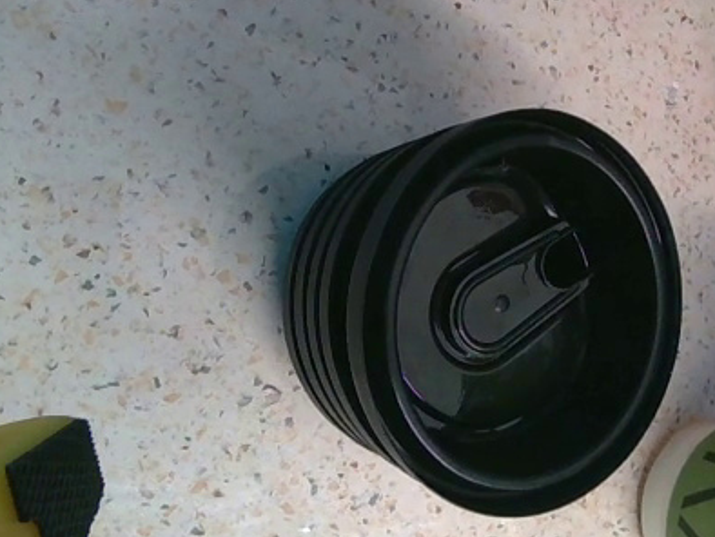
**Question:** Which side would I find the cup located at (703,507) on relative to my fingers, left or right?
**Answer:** Should be right.

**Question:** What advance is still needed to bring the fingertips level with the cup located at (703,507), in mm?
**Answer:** Approximately 98 mm.

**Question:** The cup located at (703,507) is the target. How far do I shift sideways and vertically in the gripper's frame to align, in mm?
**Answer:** It's 96 mm right and 128 mm down.

